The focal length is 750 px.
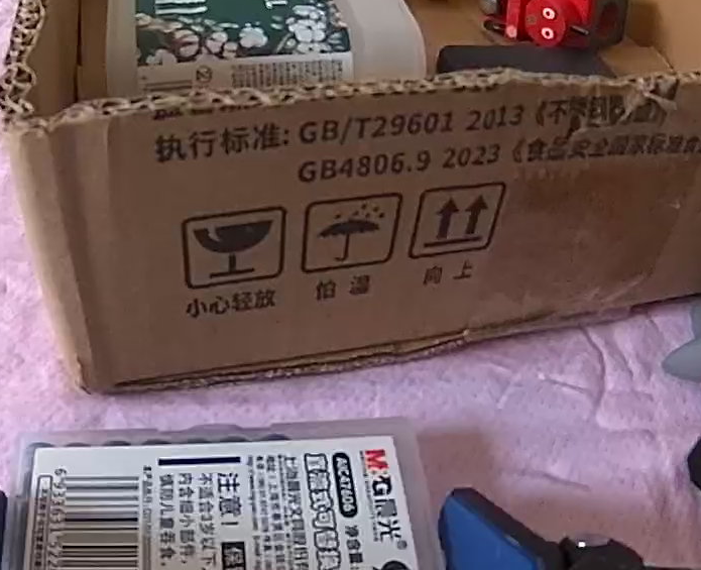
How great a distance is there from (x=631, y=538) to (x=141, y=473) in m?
0.113

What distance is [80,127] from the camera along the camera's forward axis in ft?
0.384

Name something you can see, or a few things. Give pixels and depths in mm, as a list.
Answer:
- white medical bottle (265, 25): 187 mm
- plastic case (225, 550): 133 mm
- red toy (550, 6): 272 mm

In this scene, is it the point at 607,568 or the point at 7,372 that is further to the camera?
the point at 7,372

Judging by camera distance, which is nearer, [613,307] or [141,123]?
[141,123]

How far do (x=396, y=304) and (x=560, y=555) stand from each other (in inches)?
3.23

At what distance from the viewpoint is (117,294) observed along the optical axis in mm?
146

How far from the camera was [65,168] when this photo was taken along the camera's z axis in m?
0.121

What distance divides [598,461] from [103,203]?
130 mm

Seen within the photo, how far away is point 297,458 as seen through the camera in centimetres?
14.8

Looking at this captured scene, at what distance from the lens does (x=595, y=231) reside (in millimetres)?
177

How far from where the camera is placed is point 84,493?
0.446 ft

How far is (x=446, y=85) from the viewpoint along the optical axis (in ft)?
0.444

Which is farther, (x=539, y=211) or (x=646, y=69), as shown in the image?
(x=646, y=69)

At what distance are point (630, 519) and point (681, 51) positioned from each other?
212mm

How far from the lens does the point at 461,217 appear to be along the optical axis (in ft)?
0.524

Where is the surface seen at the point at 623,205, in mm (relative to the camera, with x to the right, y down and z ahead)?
(67, -19, 173)

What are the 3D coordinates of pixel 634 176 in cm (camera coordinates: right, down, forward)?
(6.8, -2.6, 16.8)
